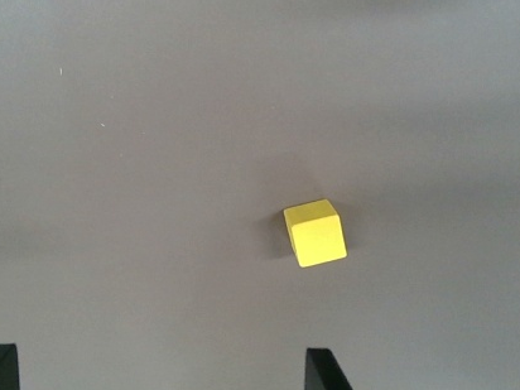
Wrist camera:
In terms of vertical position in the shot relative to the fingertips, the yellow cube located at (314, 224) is further up.
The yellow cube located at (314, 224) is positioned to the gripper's right.
